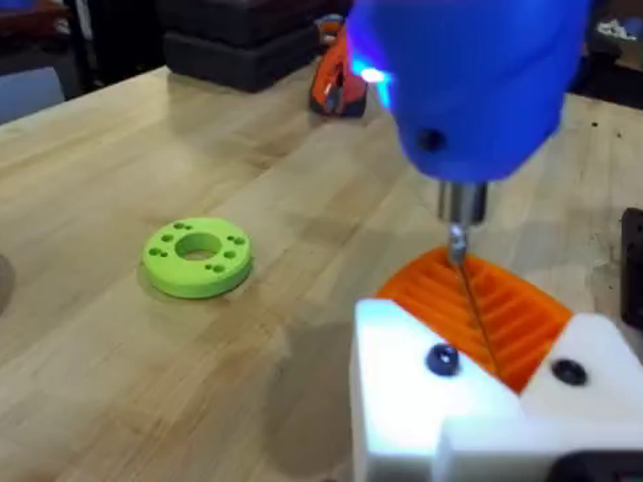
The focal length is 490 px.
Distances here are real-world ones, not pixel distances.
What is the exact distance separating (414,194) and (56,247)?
1.181 ft

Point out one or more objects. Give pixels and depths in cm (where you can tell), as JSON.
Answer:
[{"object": "lime-green disc", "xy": [197, 255], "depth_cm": 43.2}, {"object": "white holder block", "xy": [472, 415]}]

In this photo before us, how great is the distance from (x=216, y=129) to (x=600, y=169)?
508 mm

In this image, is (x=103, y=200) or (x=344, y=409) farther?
(x=103, y=200)

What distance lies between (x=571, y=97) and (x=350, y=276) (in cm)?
66.2

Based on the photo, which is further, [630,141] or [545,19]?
[630,141]

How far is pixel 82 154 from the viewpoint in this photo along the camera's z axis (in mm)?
559

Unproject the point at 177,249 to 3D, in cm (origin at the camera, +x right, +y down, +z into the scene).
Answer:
(-12.2, 0.7, 41.7)

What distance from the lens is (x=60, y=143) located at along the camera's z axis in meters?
0.574

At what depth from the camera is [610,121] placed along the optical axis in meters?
0.777

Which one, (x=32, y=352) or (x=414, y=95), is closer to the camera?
(x=414, y=95)

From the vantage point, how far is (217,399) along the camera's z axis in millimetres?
321

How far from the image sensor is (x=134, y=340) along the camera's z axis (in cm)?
35.4

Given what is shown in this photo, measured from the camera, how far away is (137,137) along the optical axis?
602 mm

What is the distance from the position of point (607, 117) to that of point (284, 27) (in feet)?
1.783

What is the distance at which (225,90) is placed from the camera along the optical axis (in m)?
0.741

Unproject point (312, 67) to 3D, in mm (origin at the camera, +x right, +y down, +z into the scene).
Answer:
(-15, -303, 855)

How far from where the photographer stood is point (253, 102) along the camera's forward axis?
71.8 cm
